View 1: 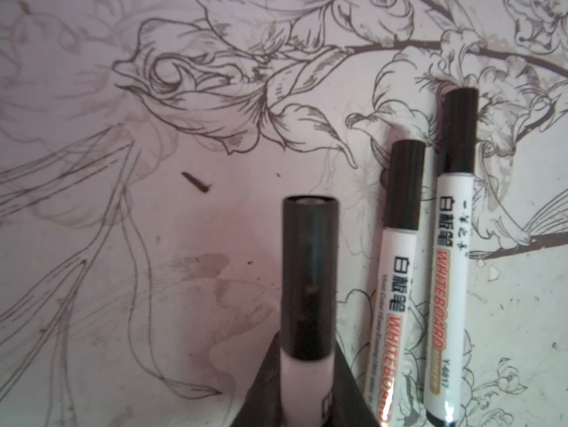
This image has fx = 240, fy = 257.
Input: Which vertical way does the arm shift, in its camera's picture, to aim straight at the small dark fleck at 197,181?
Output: up
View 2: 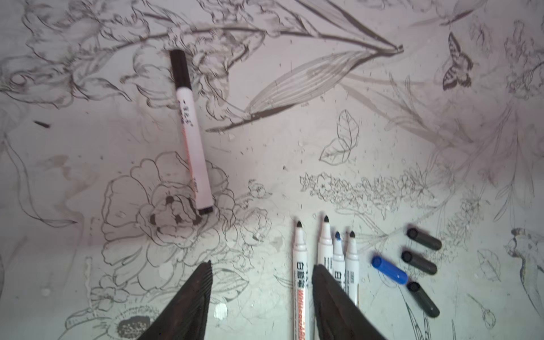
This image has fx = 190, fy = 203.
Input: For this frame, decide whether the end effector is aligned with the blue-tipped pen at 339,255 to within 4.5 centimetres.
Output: no
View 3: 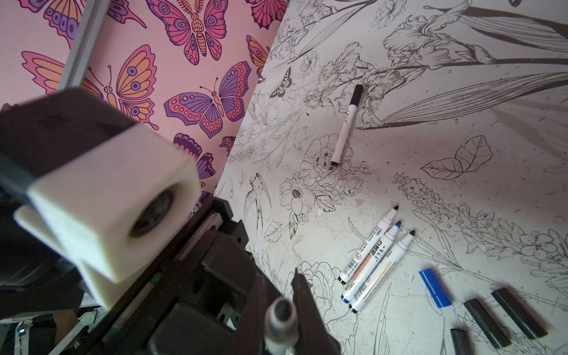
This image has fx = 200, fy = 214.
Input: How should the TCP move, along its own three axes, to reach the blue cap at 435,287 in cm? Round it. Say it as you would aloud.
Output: seventeen centimetres right, eleven centimetres down, seven centimetres forward
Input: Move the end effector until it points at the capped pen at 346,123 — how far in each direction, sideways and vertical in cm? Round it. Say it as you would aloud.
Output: twelve centimetres right, one centimetre up
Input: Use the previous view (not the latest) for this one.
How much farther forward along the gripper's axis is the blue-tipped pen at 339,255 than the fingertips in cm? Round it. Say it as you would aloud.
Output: seven centimetres
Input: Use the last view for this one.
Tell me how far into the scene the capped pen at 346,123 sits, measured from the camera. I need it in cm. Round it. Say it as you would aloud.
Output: thirty-four centimetres
